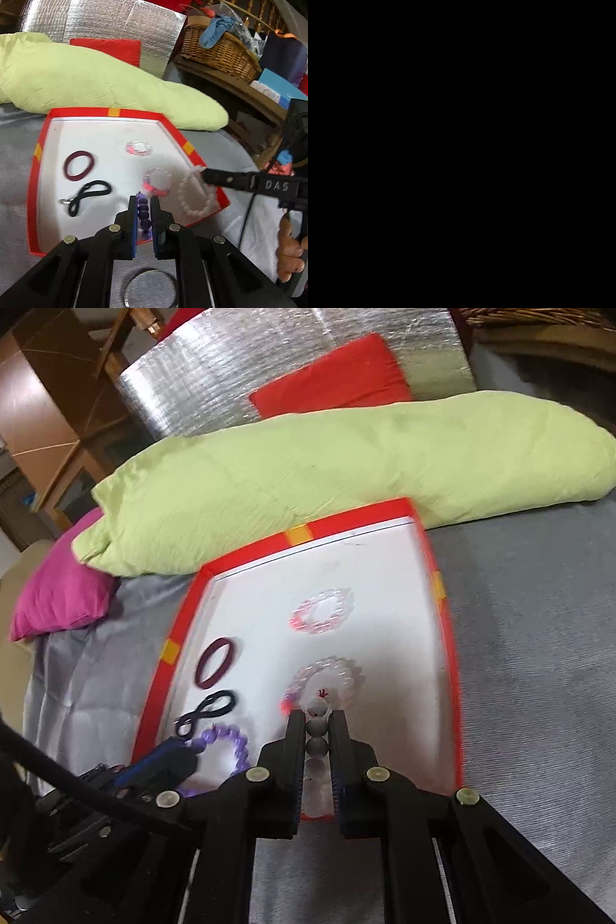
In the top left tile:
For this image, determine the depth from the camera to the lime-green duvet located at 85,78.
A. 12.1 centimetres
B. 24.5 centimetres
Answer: B.
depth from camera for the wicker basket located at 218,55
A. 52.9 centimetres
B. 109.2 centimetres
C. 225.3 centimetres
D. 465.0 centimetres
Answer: A.
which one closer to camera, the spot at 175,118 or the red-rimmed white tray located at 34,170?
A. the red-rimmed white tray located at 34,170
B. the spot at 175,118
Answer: A.
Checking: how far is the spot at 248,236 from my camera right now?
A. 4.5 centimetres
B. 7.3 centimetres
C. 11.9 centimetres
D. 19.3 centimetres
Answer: D.
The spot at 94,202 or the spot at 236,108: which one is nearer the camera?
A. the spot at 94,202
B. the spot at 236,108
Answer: A.
